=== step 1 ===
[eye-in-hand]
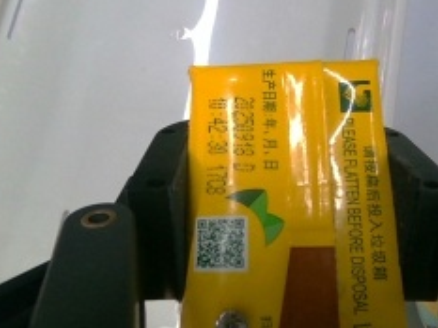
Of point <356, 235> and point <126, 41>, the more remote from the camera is point <126, 41>.
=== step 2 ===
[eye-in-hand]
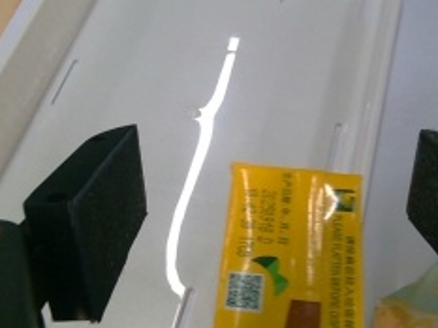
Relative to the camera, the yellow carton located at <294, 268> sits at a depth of 11 cm.
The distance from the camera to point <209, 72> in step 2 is 26 cm.
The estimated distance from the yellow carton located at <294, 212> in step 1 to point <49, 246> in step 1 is 15 cm.
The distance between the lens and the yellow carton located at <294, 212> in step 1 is 9 cm.
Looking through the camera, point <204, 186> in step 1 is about 9 cm away.
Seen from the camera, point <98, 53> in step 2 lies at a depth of 27 cm.
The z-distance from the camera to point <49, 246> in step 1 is 20 cm.
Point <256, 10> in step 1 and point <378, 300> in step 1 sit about 17 cm from each other.
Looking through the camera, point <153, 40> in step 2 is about 27 cm away.
